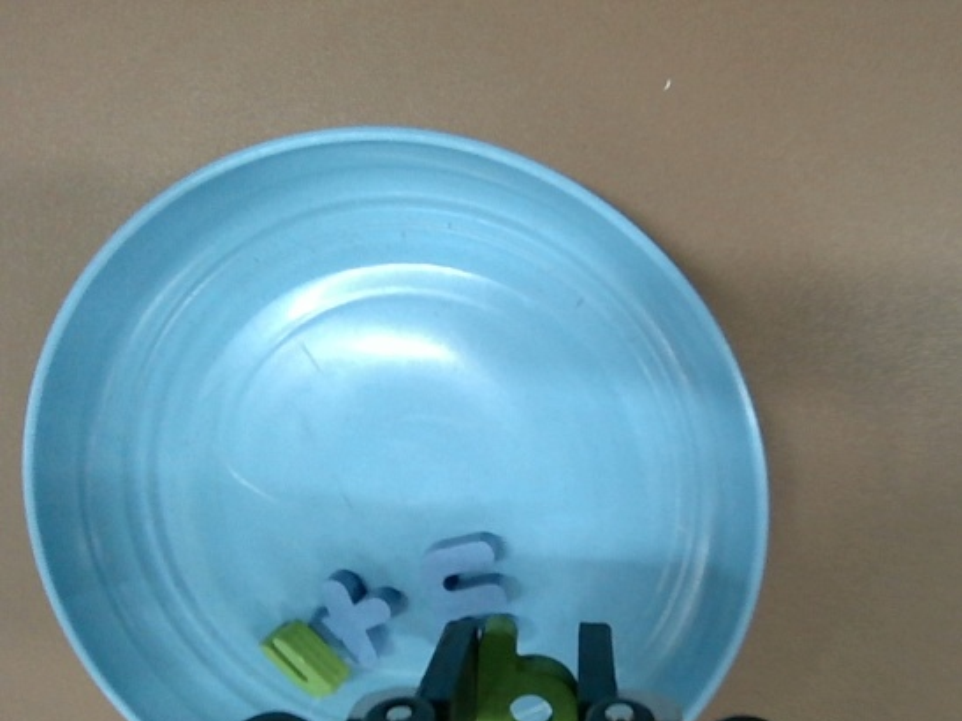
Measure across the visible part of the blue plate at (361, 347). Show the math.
Physical span ≈ 18.9 cm
Edges: (24, 457), (749, 408)
Span in the image = √((749 - 24)² + (457 - 408)²) = 727 px
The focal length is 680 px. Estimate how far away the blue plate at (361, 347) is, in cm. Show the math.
Depth = focal length · physical span / span in the image = 680 · 18.9 / 727 = 17.7 cm
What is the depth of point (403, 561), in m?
0.207
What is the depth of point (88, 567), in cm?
19.2
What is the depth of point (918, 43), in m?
0.179
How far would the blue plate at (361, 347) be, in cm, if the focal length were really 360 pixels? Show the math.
Depth = focal length · physical span / span in the image = 360 · 18.9 / 727 = 9.4 cm
